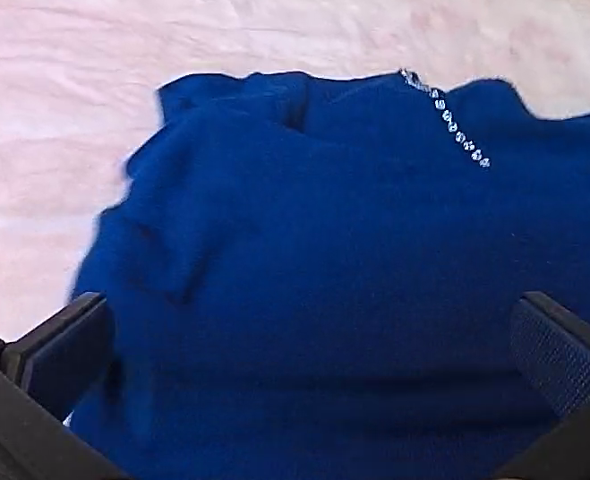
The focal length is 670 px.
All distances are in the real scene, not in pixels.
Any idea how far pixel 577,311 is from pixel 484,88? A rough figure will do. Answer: 6 inches
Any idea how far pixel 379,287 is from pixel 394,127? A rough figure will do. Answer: 4 inches
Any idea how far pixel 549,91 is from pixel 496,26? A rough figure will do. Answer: 4 inches
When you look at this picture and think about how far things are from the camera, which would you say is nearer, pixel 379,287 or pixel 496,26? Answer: Pixel 379,287
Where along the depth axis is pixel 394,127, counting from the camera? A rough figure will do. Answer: 12 inches
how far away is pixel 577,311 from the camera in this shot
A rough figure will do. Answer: 9 inches
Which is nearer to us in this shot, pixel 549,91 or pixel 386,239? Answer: Pixel 386,239
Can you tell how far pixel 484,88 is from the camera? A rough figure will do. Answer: 13 inches
